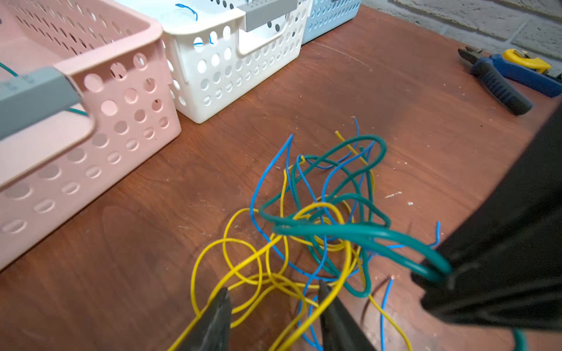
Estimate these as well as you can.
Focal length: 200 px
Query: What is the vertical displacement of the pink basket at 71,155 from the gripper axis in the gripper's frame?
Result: A correction of 0.049 m up.
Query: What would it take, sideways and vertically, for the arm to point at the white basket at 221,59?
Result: The offset is 0.047 m to the left and 0.098 m up.
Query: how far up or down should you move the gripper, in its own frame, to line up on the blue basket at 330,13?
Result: Target offset 0.168 m up.
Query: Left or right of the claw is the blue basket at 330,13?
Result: Right.
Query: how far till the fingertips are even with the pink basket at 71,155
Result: About 0.046 m.
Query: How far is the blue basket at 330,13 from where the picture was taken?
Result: Roughly 0.312 m from the viewpoint.
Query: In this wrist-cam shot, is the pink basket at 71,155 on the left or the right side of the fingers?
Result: Pretty sure it's left.
